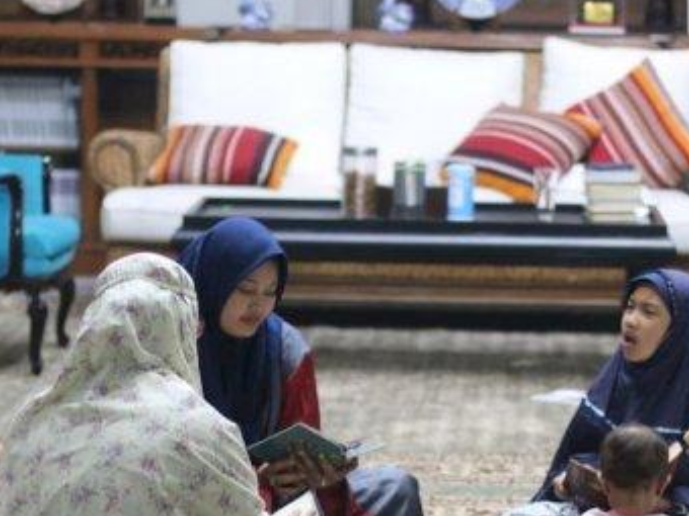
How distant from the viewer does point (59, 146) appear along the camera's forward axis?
1038cm

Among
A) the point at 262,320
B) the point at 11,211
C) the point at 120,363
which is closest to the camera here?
the point at 120,363

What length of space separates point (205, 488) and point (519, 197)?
17.5 ft

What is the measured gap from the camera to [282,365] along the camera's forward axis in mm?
4988

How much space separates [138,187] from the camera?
9.23 meters

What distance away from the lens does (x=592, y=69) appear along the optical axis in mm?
9605

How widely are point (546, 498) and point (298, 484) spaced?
2.42 feet

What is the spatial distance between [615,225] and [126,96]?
3297 mm

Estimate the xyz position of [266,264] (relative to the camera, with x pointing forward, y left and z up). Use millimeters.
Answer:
(4858, 154, -12)

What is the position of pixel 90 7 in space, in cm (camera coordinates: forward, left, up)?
(1075, 111, 109)

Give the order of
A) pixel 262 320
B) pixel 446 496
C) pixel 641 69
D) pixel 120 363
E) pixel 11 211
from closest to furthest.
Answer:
pixel 120 363, pixel 262 320, pixel 446 496, pixel 11 211, pixel 641 69

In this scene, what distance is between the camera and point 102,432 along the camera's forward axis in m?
3.76

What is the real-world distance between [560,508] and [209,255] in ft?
3.13

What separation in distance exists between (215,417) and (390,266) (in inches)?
205

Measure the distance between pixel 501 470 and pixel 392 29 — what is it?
3.90 metres

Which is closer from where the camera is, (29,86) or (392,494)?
(392,494)

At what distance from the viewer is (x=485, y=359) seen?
8.36 meters

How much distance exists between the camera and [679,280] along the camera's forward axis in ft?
17.2

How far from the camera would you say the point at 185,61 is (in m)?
9.71

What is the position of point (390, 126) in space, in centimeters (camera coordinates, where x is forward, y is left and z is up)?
(958, -18, 51)

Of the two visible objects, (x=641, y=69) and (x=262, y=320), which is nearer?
(x=262, y=320)

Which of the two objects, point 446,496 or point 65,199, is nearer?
point 446,496

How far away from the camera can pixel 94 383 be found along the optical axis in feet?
12.4
